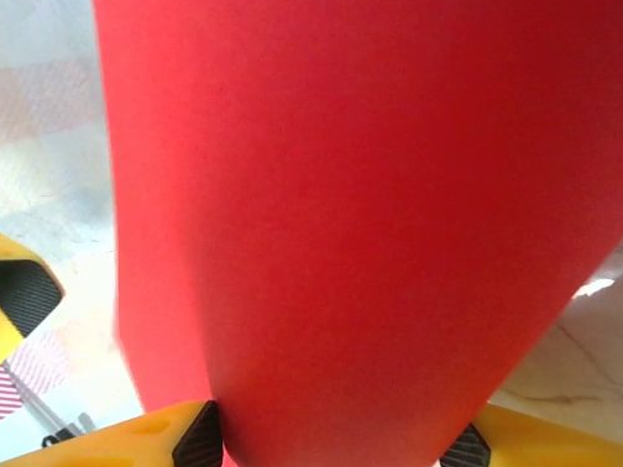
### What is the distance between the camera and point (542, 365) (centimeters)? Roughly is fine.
8 cm

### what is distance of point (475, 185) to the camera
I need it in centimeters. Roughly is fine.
6 cm

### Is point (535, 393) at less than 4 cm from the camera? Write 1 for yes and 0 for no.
0

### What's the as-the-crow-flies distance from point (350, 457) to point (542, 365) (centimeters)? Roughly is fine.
4 cm

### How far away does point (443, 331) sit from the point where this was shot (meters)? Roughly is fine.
0.07 m

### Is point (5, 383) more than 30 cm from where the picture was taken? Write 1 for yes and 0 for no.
1

